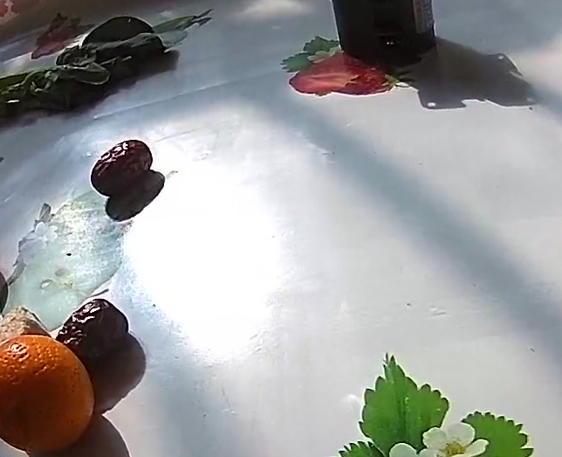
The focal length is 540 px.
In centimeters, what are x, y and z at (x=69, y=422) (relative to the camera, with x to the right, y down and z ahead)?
(-6.0, 5.3, 13.6)

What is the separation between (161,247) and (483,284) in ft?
0.395

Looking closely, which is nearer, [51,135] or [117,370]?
[117,370]

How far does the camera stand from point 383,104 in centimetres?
25.3

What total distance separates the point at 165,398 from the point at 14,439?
4.8cm

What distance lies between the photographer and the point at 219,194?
0.735 feet

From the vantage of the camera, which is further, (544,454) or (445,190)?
(445,190)

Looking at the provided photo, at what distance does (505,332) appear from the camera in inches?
5.65

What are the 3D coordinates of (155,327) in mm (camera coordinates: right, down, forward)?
(-42, 33, 176)

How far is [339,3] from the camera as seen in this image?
0.289 meters

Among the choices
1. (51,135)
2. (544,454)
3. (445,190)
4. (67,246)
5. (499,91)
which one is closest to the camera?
(544,454)

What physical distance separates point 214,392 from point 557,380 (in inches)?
3.88

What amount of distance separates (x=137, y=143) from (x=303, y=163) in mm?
80

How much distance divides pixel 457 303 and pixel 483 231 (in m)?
0.034

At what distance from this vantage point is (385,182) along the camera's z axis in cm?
20.6

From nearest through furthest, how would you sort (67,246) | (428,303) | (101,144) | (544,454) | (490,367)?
(544,454) < (490,367) < (428,303) < (67,246) < (101,144)

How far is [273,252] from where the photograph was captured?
0.190 meters

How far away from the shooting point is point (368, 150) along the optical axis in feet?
0.740

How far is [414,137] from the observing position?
0.227m

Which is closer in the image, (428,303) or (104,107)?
(428,303)

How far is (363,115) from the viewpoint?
24.9 centimetres

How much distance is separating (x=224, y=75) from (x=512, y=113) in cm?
17.1

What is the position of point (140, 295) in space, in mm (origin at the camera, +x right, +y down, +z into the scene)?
(-51, 24, 189)
